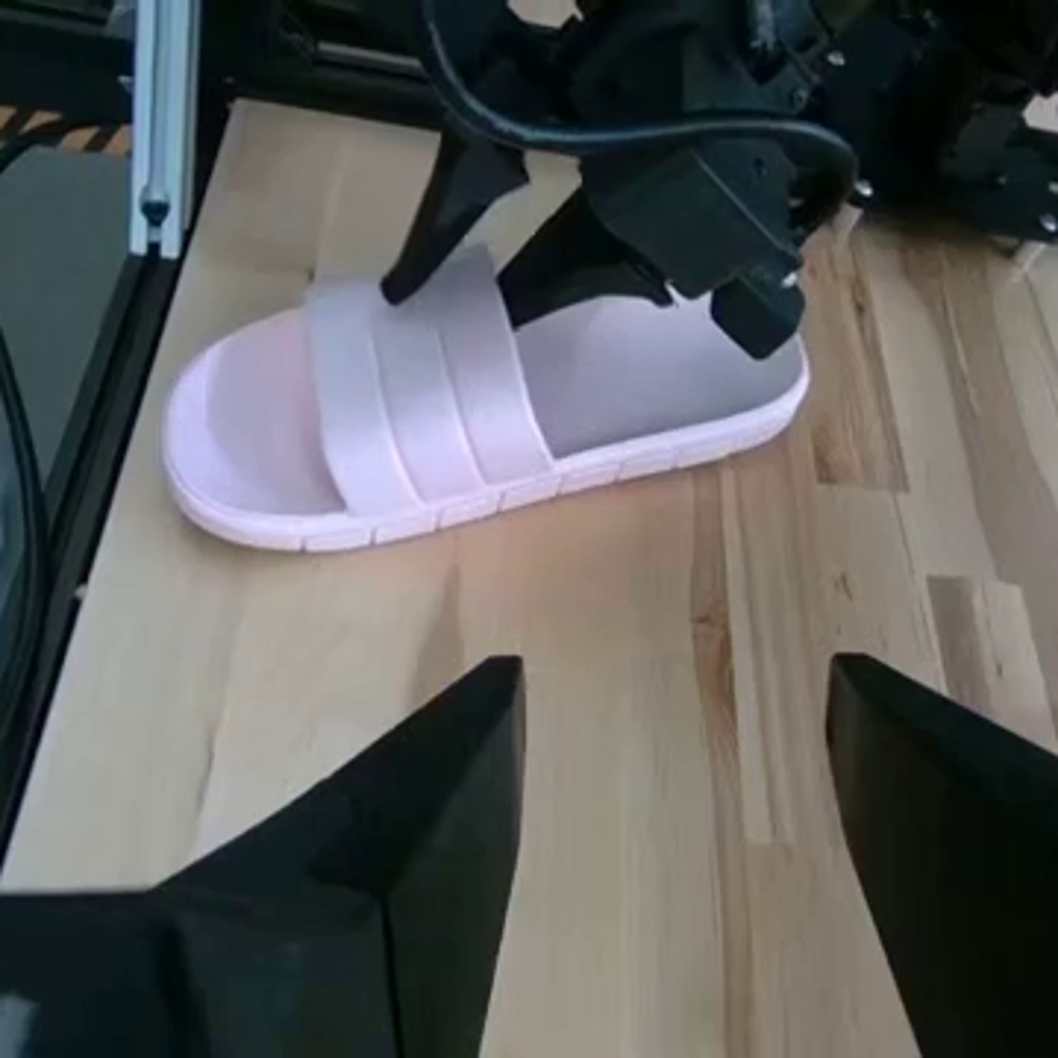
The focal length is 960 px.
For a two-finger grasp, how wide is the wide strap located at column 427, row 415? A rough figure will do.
It measures about 69 mm.
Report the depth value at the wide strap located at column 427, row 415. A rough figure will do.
The camera is 321 mm from the wide strap located at column 427, row 415.
